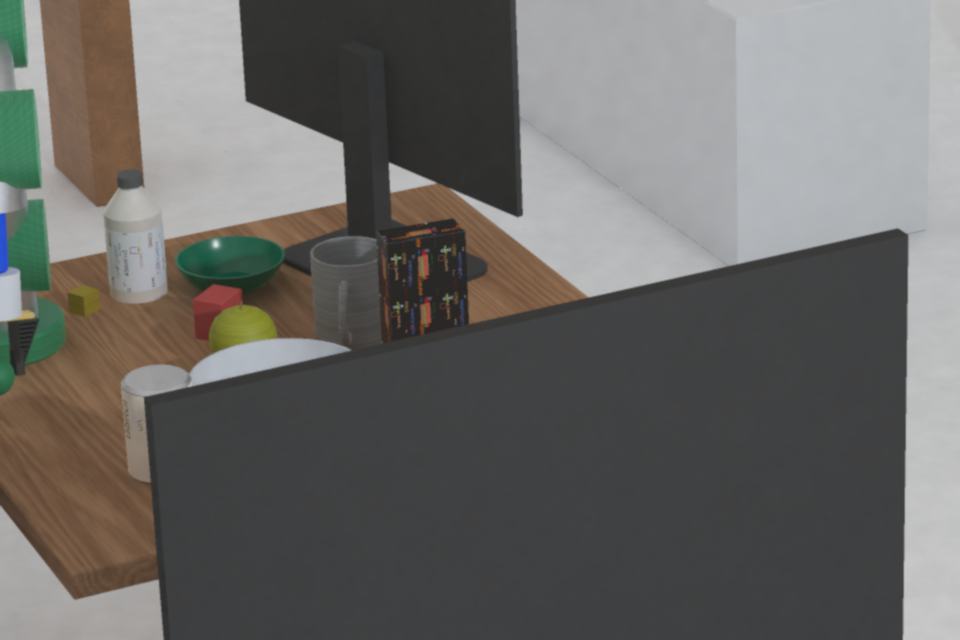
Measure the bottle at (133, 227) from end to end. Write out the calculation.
True span ~ 15.8 cm
Edges: (129, 169), (139, 302)
Span in pixels = sqrt((139 - 129)**2 + (302 - 169)**2) = 133 px
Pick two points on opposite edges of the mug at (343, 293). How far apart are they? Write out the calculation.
True span ~ 7.4 cm
Edges: (313, 295), (378, 291)
Span in pixels = sqrt((378 - 313)**2 + (295 - 291)**2) = 65 px
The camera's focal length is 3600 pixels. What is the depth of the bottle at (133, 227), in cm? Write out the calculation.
Distance = focal length * true span / span in pixels = 3600 * 15.8 / 133 = 427.7 cm
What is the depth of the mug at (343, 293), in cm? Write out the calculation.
Distance = focal length * true span / span in pixels = 3600 * 7.4 / 65 = 409.8 cm
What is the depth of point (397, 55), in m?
4.17
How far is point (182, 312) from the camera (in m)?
4.22
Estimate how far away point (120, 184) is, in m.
4.21
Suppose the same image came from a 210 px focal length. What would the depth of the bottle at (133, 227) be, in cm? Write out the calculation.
Distance = focal length * true span / span in pixels = 210 * 15.8 / 133 = 24.9 cm
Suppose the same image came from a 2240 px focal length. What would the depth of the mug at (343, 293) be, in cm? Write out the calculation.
Distance = focal length * true span / span in pixels = 2240 * 7.4 / 65 = 255.0 cm
